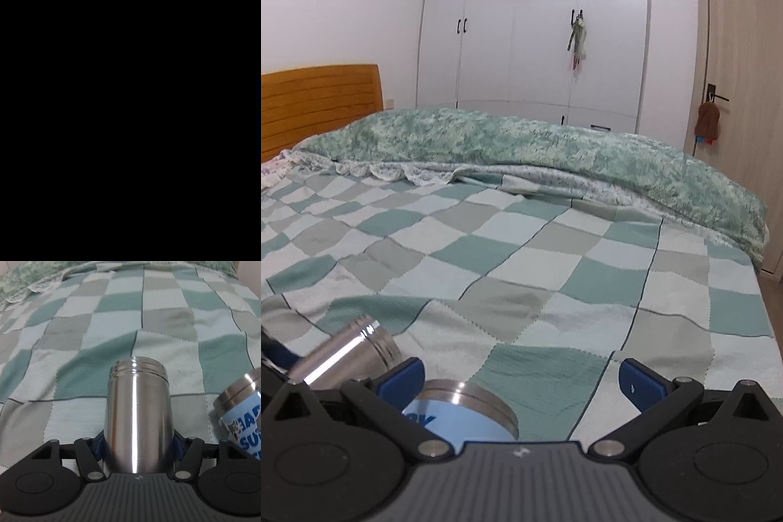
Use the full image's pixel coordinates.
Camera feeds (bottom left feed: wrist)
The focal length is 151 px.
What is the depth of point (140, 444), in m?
0.10
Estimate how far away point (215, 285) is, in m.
0.32
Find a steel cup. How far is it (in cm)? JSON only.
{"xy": [138, 421], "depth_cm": 10.6}
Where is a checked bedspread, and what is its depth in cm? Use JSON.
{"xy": [160, 321], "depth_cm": 23.4}
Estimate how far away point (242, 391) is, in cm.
10.6
